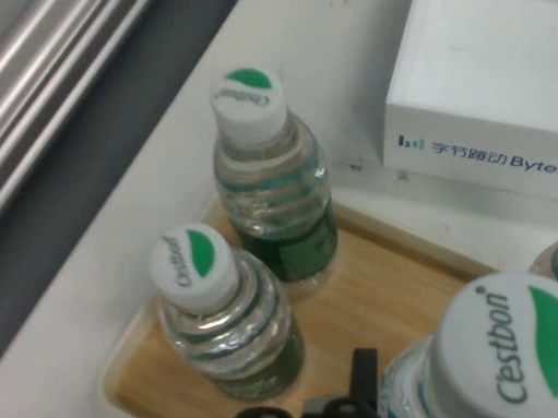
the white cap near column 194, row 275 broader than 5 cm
No
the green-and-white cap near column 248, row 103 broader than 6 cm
No
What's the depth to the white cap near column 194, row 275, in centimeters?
About 25.3 cm
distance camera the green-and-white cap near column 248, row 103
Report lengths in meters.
About 0.287 m
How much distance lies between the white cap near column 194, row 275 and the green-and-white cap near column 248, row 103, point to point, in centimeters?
About 8.3 cm
